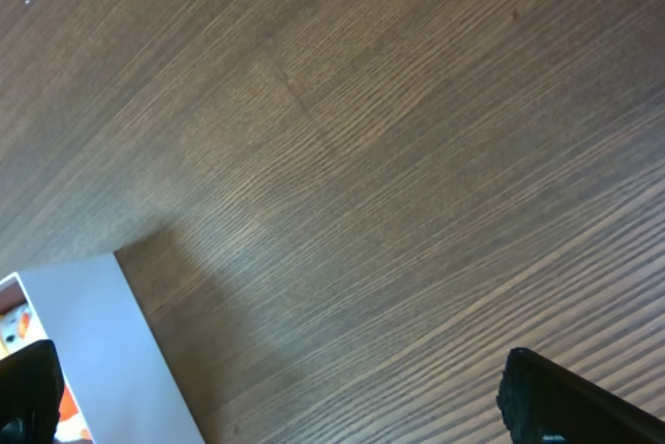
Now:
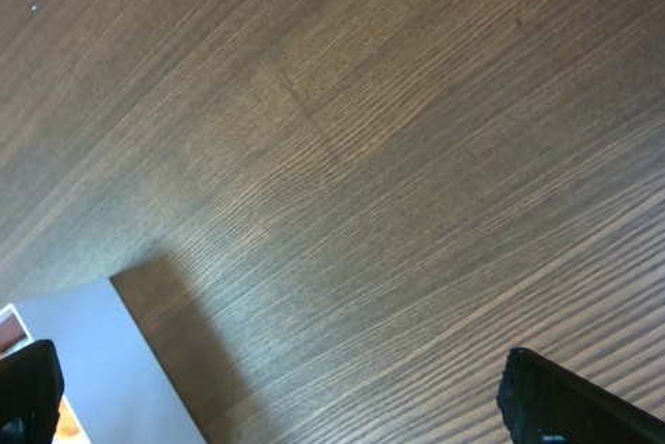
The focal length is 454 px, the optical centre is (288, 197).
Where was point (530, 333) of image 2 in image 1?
[526, 326]
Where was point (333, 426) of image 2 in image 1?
[330, 420]
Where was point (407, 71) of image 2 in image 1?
[403, 64]
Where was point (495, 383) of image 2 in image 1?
[492, 376]
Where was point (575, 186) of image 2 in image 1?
[571, 179]
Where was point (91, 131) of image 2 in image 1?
[86, 126]
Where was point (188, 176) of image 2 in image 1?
[184, 171]
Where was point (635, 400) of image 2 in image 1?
[629, 392]
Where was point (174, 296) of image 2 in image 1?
[170, 291]
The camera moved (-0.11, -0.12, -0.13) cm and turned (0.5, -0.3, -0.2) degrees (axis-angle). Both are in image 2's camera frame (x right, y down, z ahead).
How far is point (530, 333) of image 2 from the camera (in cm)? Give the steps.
Match in image 1: (526, 326)
Lens distortion: small
Without the rotation = (526, 326) rotated by (-0.5, 0.3, 0.2) degrees = (529, 331)
Shift in y = 331 − 333 = -2 px, too small to triangulate
Depth by eye ≈ 27.4 cm
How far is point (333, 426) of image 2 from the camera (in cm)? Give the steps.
Match in image 1: (330, 420)
Lens distortion: small
Without the rotation = (330, 420) rotated by (-0.5, 0.3, 0.2) degrees = (332, 425)
Shift in x = 332 − 333 = -1 px, too small to triangulate
Depth by eye ≈ 31.4 cm
